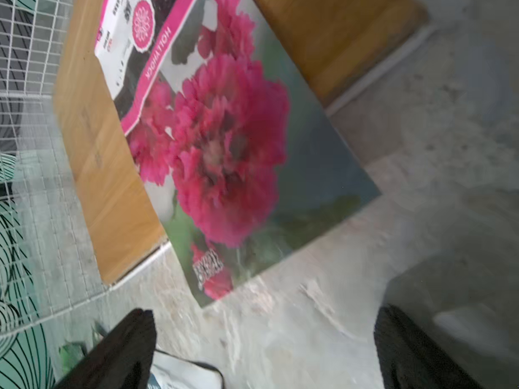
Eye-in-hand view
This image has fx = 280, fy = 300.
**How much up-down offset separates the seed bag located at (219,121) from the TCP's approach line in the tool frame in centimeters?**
4.7 up

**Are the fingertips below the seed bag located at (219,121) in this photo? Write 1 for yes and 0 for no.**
1

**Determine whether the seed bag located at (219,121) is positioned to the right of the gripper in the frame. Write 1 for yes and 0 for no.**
0

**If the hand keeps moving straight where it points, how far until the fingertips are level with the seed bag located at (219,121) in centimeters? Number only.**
5.5

